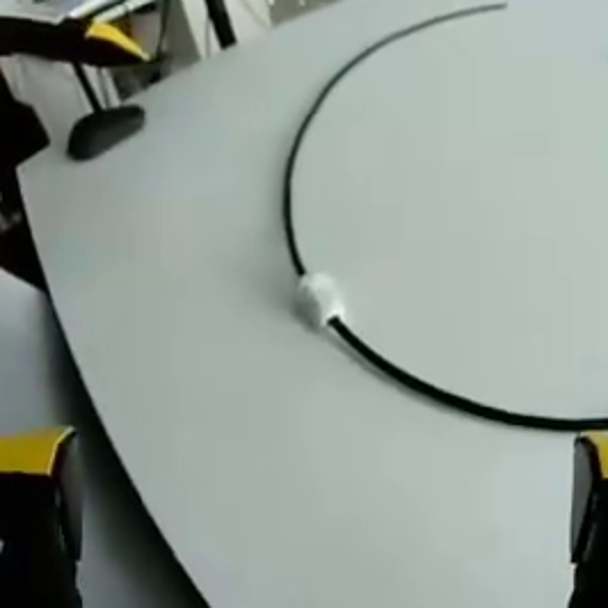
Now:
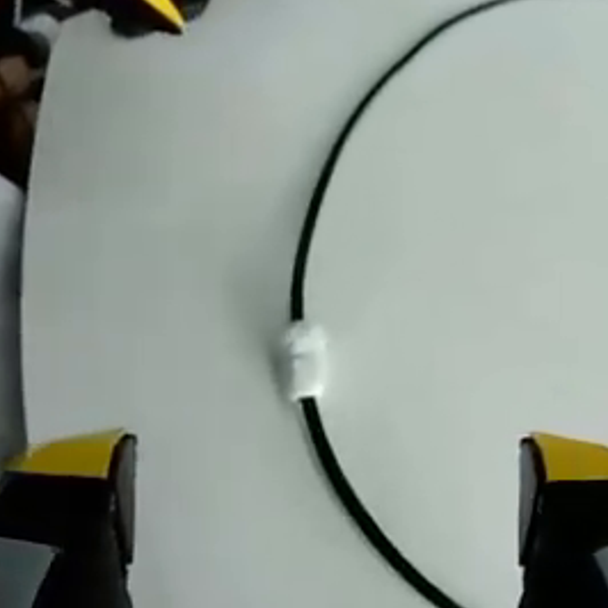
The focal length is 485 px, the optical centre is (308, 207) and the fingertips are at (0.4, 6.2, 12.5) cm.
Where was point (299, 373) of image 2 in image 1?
[320, 304]
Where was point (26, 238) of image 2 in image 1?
[58, 313]
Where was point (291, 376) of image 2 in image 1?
[315, 312]
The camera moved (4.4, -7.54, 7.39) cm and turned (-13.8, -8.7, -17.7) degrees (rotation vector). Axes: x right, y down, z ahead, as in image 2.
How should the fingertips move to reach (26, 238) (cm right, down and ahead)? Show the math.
Match in image 1: (58, 313)
Lens distortion: significant, but it mostly cancels in the depth
Without the rotation = (58, 313) rotated by (13.8, 8.7, 17.7) degrees = (144, 129)
Shift in x = 144 - 26 = 118 px
Pixels from centre = 144 - 308 = -164 px
Depth = (focal length * move right - pixels from centre * move ahead) / shift = (485 * 4.4 - (-164) * 7.39) / 118 = (2134 - (-1211.96)) / 118 = 3345.96 / 118 = 28.4 cm
Right of the camera ≈ -18.9 cm
Down from the camera ≈ 2.1 cm
From the fingertips = (right, down, depth) - fingertips = (-18.9, 2.1, 28.4) - (0.4, 6.2, 12.5) = (-19.3, -4.1, 15.9) cm
Would the fingertips close on that exact spot? no
